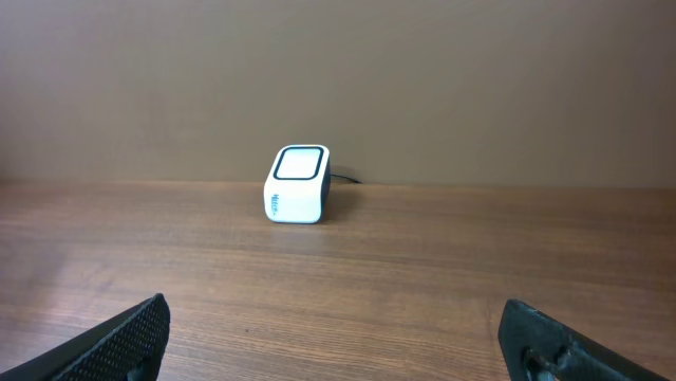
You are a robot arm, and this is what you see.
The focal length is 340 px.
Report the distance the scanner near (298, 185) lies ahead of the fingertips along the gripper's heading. Roughly 39.6 centimeters.
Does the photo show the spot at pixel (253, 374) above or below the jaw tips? Below.
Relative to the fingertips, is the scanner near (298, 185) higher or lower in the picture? Higher.
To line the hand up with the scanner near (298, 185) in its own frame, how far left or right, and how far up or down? Left 5.7 centimeters and down 13.6 centimeters.
